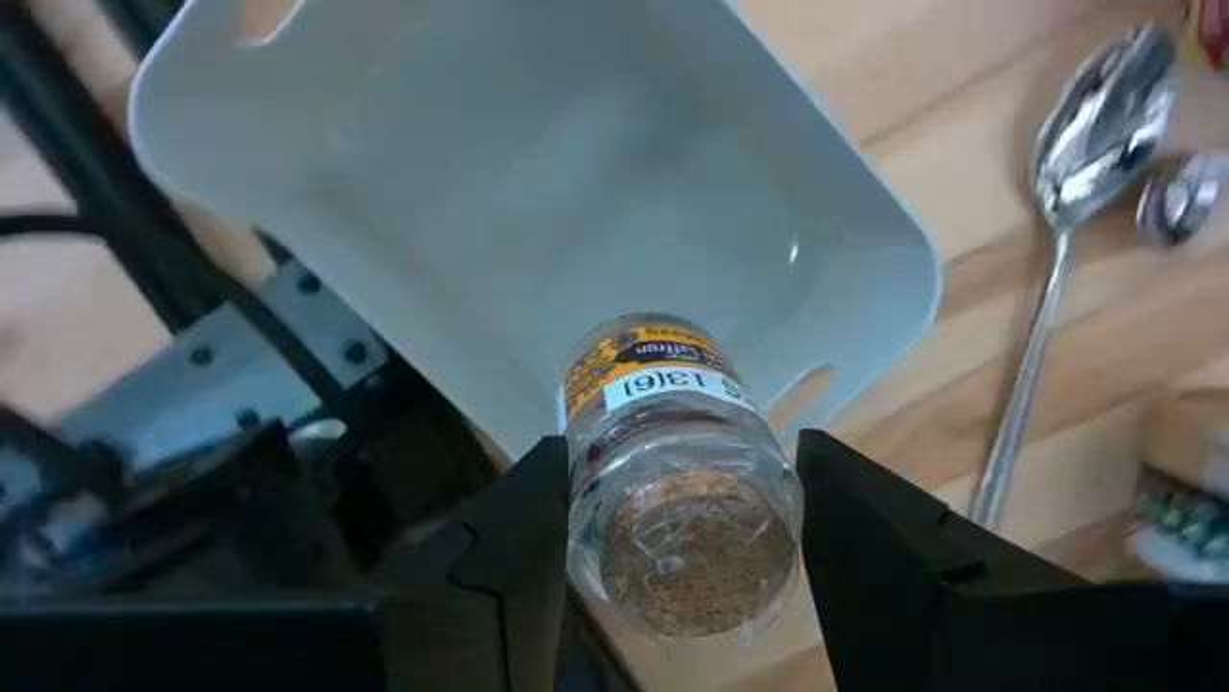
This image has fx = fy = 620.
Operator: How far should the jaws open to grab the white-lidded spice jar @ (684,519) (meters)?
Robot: about 0.033 m
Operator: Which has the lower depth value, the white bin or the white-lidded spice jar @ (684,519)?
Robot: the white-lidded spice jar
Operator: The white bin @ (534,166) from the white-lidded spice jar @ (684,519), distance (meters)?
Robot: about 0.184 m
